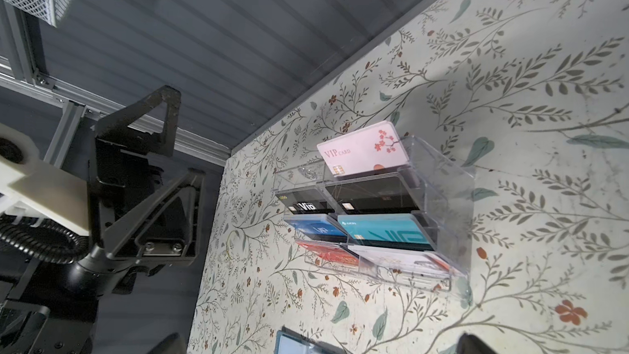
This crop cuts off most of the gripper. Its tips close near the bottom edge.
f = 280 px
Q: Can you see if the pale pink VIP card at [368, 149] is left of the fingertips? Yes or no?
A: No
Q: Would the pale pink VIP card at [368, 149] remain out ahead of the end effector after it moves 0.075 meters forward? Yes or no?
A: Yes
